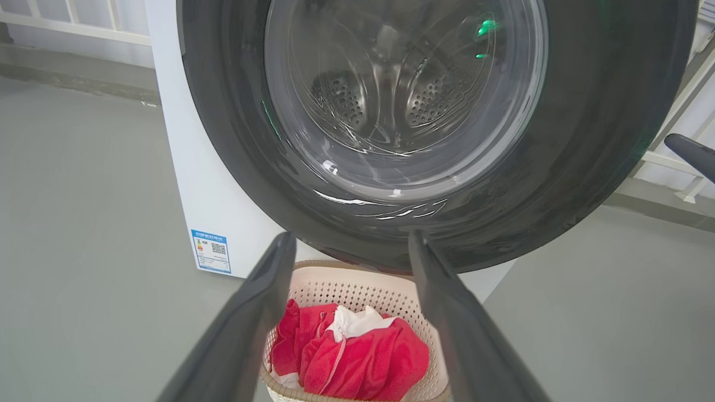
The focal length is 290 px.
### What is the depth value of the point at [246, 167] (cm)? Leave out the unit.
42.0

### Assess if the point at [25, 286] is at a larger distance from the camera than the point at [180, 103]. True or false?
true

### Tell me how much more distant the point at [35, 69] is than the point at [151, 282]. (in cm) Leave out the unit.
46.0

